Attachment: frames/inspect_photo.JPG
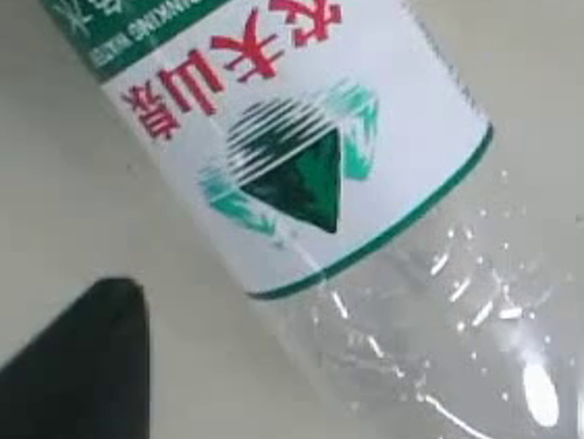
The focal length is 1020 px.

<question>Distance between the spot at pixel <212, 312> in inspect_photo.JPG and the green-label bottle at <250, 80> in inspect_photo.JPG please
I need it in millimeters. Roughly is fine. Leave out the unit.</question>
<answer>91</answer>
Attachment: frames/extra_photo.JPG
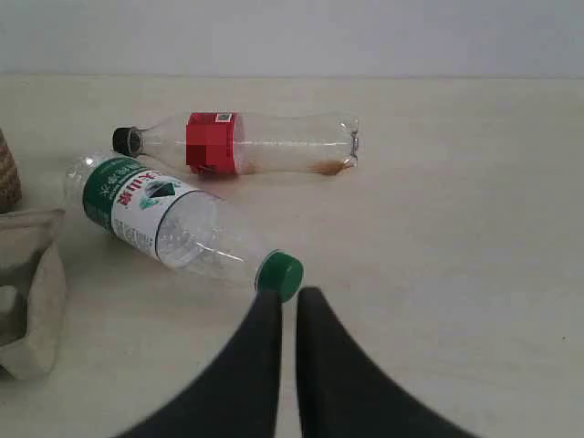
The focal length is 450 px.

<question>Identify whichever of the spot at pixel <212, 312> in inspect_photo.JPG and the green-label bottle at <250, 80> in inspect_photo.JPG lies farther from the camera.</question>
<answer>spot at pixel <212, 312> in inspect_photo.JPG</answer>
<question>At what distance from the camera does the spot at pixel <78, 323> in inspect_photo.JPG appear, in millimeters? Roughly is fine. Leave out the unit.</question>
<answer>107</answer>
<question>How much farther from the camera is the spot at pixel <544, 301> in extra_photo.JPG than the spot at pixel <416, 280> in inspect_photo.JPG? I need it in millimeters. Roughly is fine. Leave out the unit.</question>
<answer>127</answer>
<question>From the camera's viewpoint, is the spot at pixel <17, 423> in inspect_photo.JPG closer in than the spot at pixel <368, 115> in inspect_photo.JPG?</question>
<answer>yes</answer>
